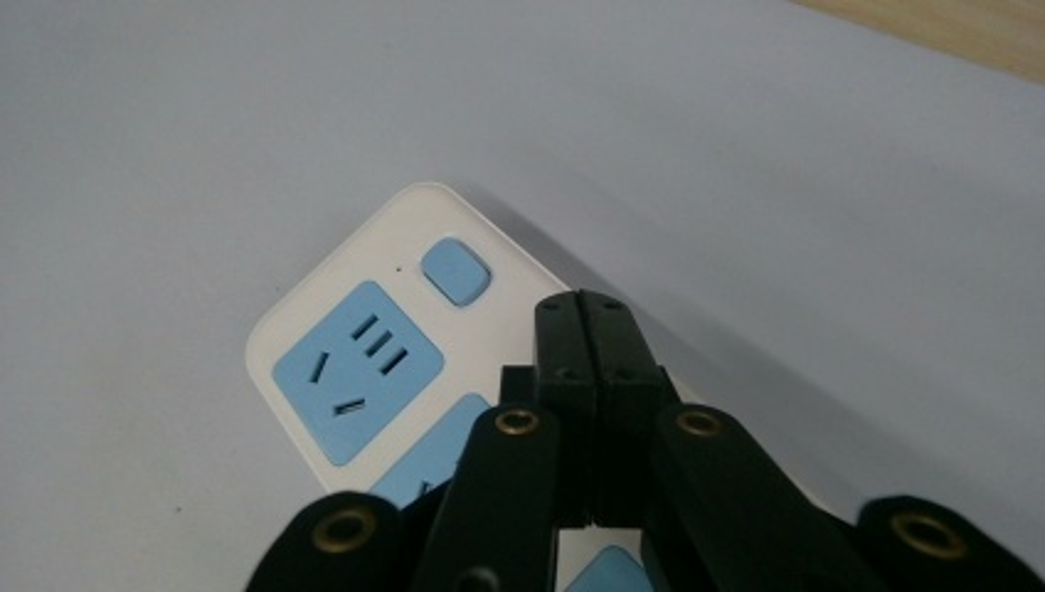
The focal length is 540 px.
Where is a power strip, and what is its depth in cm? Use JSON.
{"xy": [383, 346], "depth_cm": 12.7}
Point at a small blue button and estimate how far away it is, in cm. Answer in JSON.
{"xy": [454, 270], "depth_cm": 13.0}
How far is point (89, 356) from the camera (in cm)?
18.7
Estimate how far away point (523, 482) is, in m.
0.060
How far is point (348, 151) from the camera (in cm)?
19.5
